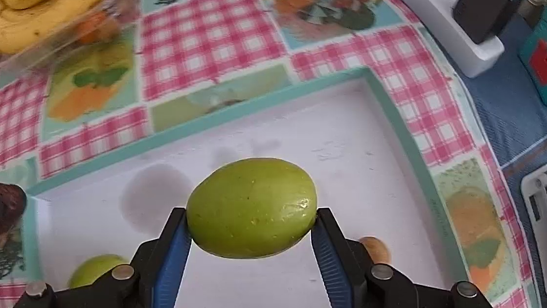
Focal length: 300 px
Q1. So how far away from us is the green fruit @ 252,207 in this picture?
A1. approximately 103 millimeters

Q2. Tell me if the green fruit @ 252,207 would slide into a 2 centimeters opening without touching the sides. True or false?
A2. false

